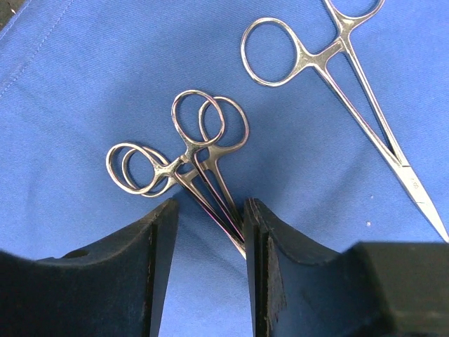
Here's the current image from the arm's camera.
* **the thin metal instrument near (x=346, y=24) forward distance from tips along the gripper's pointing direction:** 4.7 cm
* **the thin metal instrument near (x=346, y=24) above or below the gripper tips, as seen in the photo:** above
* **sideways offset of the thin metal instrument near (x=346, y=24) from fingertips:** right 6.4 cm
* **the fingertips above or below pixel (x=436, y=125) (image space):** below
